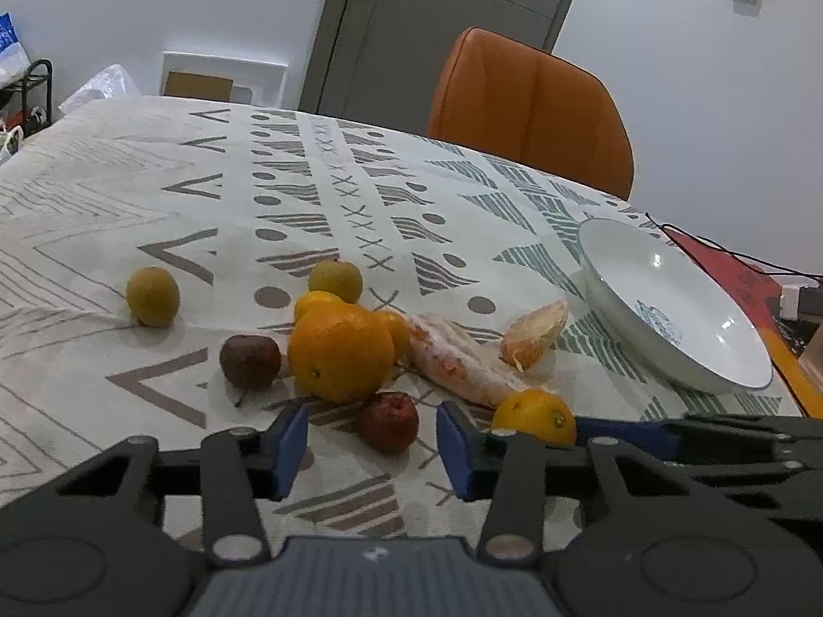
the orange seen at 340,353 grasp width - 43 millimeters
the orange seen at 340,353 range from camera - 181 millimeters
depth reading for the white plate - 373 millimeters
